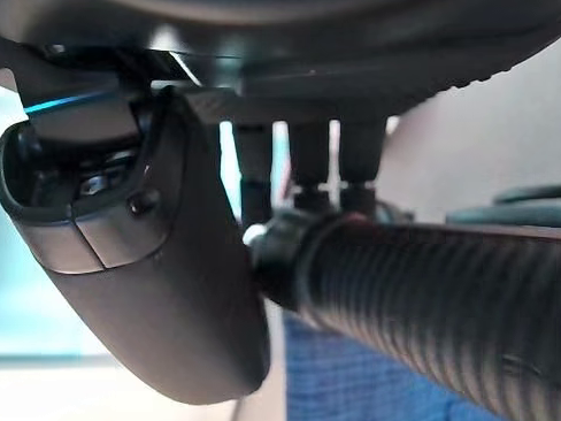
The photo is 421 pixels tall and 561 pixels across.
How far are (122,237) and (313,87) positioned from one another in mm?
39

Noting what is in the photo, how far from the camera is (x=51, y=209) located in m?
0.053

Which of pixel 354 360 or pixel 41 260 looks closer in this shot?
pixel 41 260

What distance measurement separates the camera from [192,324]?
68mm

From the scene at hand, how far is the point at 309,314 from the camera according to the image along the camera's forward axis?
0.080 metres

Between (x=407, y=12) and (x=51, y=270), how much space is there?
7.0 centimetres

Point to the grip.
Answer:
(446, 307)

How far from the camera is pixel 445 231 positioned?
64 mm

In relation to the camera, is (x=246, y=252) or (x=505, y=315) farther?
(x=246, y=252)

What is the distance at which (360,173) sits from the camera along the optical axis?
12.7 cm

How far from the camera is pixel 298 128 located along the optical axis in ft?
0.361

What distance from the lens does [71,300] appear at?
0.205ft

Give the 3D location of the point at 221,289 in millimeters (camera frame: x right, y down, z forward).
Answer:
(-12, 16, 70)

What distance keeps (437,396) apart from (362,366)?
0.035m

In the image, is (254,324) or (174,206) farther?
(254,324)

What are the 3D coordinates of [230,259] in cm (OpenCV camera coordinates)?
(-1.0, 1.0, 7.1)

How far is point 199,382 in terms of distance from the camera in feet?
0.272
